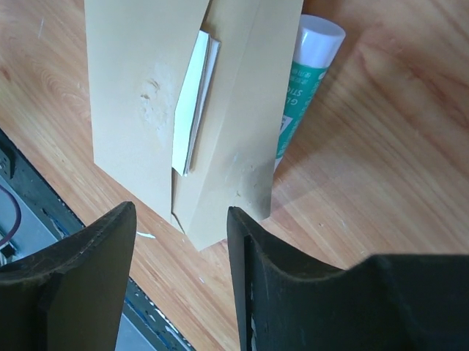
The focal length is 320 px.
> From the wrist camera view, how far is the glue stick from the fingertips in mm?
About 93 millimeters.
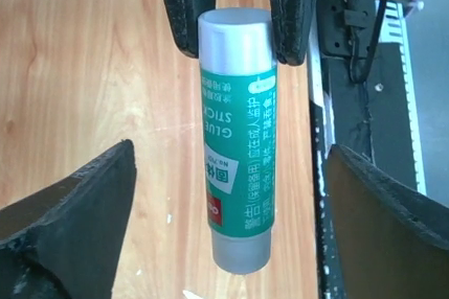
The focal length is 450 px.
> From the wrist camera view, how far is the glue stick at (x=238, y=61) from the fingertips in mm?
About 54 millimeters.
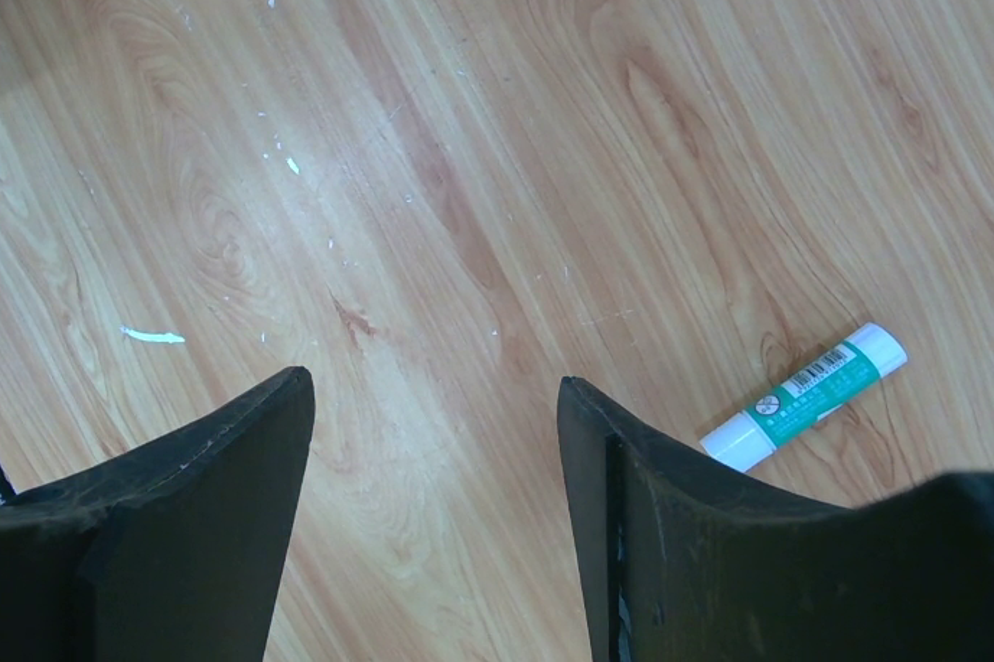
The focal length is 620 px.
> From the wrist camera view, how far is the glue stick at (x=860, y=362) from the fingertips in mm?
About 182 millimeters.
